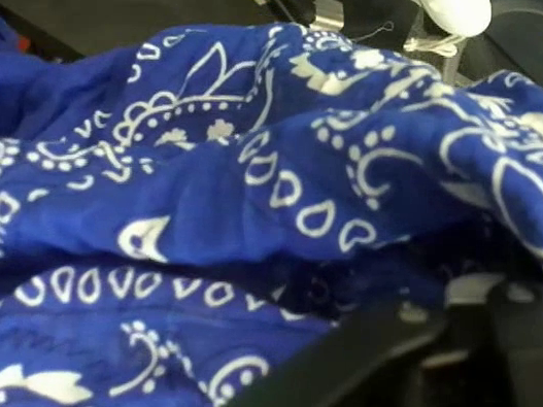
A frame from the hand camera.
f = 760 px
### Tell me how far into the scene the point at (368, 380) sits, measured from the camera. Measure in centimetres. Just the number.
10.4

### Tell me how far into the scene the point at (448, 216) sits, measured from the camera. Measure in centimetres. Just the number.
13.9

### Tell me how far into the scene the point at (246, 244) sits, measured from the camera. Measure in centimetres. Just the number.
15.6

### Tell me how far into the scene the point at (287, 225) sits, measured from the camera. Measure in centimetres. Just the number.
15.1

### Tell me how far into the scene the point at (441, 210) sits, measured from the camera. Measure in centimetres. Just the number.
13.8

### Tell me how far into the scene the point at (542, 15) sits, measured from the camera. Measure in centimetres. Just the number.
134.8

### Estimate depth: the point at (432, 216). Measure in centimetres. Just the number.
14.0

